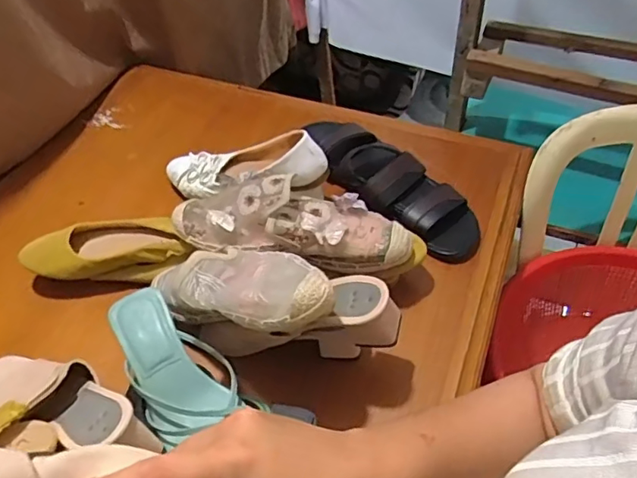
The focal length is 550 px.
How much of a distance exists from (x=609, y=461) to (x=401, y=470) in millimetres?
115

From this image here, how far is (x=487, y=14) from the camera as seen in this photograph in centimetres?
103.8

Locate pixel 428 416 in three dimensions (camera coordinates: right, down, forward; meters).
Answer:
(0.072, 0.117, 0.359)

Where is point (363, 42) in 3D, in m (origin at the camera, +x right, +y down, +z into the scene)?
(0.098, -0.425, 1.189)

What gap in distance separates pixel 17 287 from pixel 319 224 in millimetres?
413

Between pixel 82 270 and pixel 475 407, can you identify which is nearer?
pixel 475 407

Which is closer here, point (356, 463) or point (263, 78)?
point (356, 463)

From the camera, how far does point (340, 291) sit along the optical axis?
57.4 centimetres

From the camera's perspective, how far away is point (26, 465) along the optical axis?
0.234 meters

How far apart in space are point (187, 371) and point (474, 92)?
765 millimetres

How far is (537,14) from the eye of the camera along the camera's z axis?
3.399 feet

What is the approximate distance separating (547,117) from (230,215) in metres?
0.863

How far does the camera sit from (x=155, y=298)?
2.019ft

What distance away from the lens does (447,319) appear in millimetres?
696

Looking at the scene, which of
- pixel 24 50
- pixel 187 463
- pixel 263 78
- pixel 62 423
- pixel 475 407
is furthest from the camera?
pixel 263 78

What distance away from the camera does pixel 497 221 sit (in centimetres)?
80.0

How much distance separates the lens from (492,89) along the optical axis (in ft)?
3.872

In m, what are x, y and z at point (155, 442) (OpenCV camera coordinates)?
(-0.148, 0.185, 0.512)

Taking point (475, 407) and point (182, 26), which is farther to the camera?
point (182, 26)

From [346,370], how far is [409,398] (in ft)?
0.259

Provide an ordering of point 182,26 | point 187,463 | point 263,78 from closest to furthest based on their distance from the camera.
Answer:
1. point 187,463
2. point 182,26
3. point 263,78

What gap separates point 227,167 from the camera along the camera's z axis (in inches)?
33.72

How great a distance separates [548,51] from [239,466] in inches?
39.50
